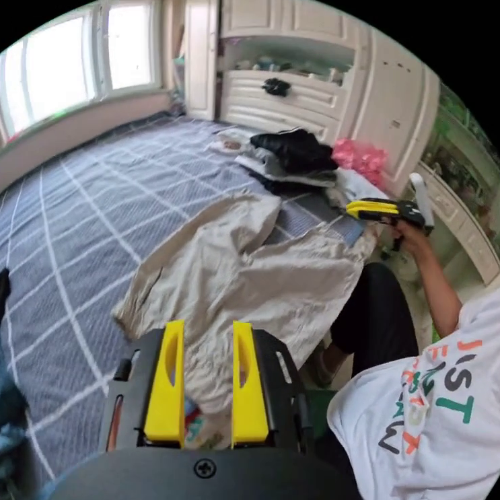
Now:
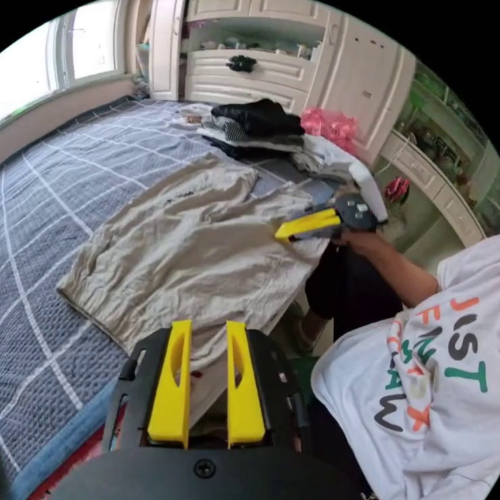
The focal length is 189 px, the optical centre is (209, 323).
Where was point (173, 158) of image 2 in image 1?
[214, 188]
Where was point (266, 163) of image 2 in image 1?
[301, 198]
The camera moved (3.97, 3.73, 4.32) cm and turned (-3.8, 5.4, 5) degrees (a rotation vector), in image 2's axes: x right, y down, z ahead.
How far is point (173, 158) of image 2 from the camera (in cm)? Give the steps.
Match in image 1: (214, 188)
Lens distortion: too large to triangulate
Depth ≈ 45.3 cm
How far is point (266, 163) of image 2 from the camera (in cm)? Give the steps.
Match in image 1: (301, 198)
Lens distortion: too large to triangulate
Depth ≈ 48.6 cm
